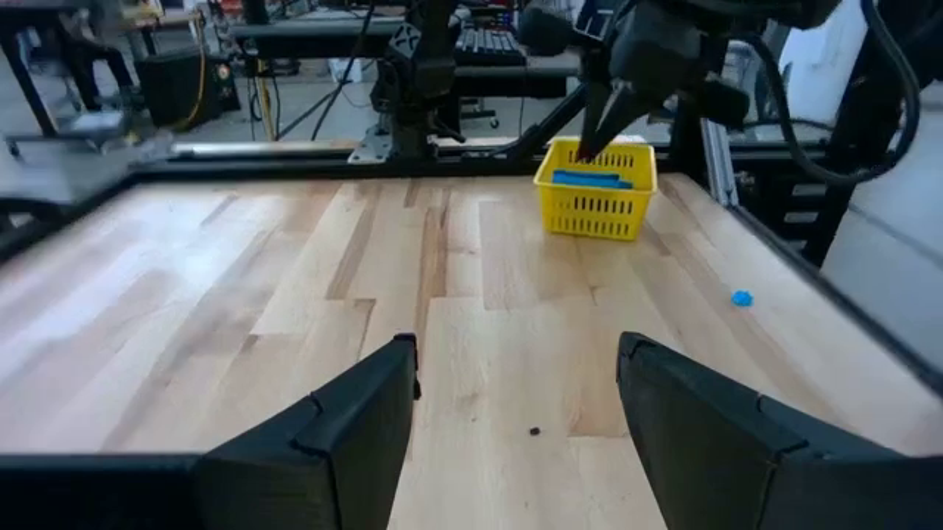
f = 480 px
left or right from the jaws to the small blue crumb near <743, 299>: right
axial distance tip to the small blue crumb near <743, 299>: 24.8 cm
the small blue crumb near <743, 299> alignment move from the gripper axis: 20.0 cm to the right / 9.5 cm down
